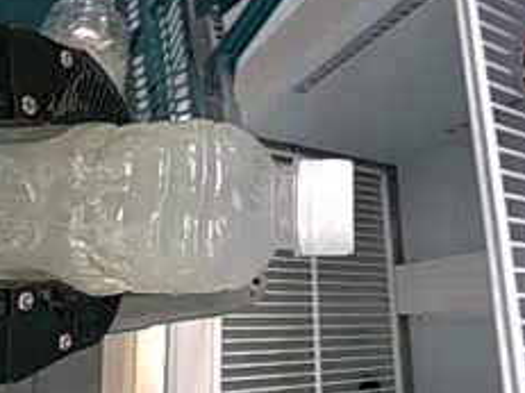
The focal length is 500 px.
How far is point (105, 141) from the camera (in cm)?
14.8
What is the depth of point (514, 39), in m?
0.408
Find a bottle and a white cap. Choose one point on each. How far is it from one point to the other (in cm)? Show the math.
Bottle: at (144, 207), depth ≈ 14.3 cm
White cap: at (326, 176), depth ≈ 15.0 cm
Offset across the image ≈ 5.4 cm
Depth offset = 15.0 - 14.3 = 0.7 cm
Distance = √(offset across the image² + depth offset²) = √(5.4² + 0.7²) = 5.4 cm
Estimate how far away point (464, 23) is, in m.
0.365
